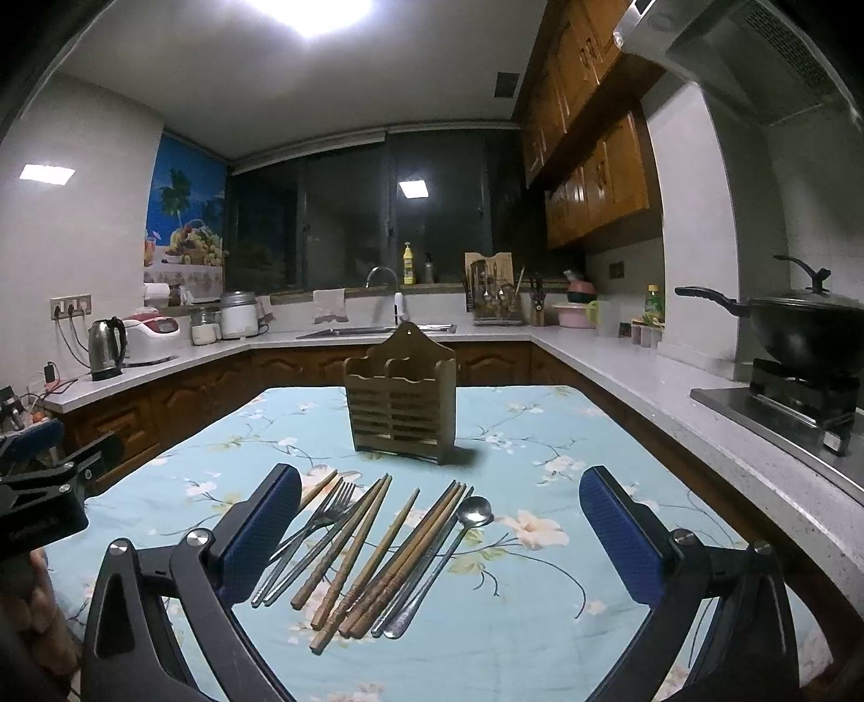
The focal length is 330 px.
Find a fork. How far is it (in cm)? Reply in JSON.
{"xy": [328, 513], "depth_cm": 32.1}
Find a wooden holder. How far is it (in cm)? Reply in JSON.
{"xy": [400, 391], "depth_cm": 43.6}
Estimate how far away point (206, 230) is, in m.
1.838
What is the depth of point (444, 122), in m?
1.878
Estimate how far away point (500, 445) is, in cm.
48.1
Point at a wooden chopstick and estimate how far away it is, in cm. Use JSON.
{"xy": [361, 581], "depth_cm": 22.7}
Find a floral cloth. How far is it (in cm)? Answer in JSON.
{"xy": [529, 613], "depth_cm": 18.9}
